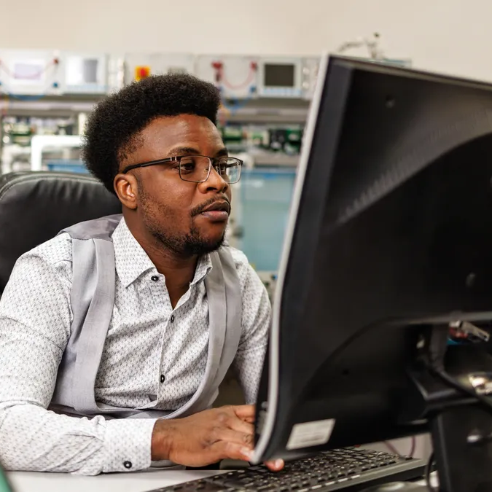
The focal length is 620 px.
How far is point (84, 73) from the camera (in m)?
3.490
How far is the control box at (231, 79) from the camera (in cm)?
355.7
